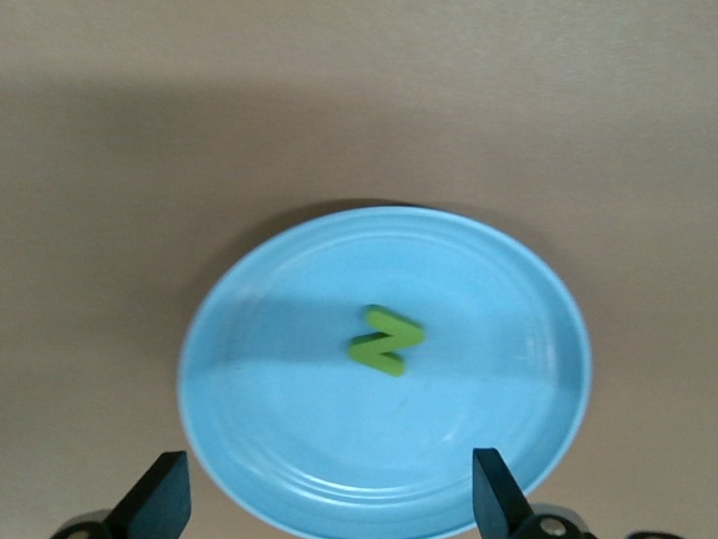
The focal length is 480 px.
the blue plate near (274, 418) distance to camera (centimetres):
25.6
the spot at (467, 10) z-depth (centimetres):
19.4
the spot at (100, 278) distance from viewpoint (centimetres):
23.0
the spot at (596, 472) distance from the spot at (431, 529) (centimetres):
10.8
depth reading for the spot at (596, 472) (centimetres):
28.6
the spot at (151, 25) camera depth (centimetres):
19.3
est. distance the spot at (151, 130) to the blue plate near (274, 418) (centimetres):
15.4
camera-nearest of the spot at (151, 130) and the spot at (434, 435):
spot at (151, 130)
